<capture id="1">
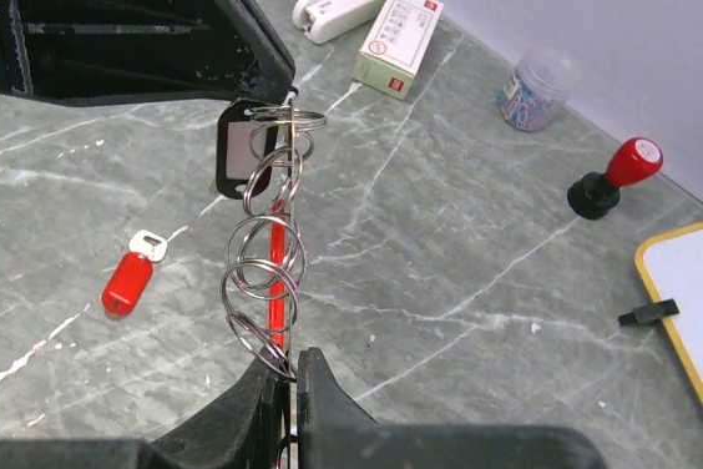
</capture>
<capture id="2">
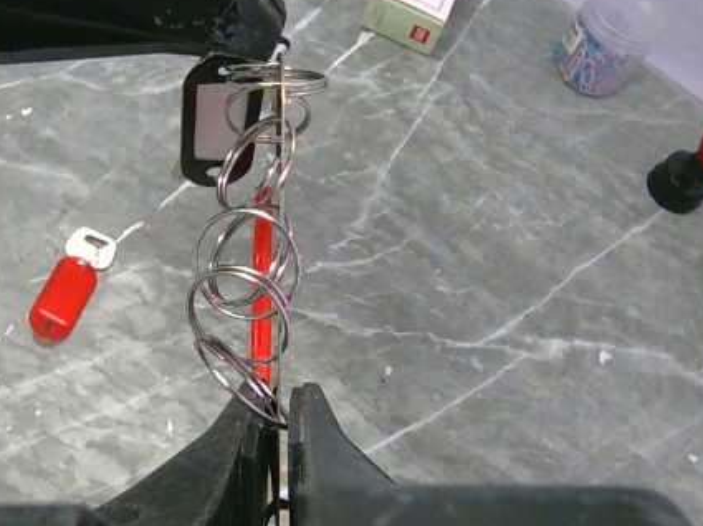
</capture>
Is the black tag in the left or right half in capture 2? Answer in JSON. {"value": "left"}
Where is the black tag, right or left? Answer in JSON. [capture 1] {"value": "left"}
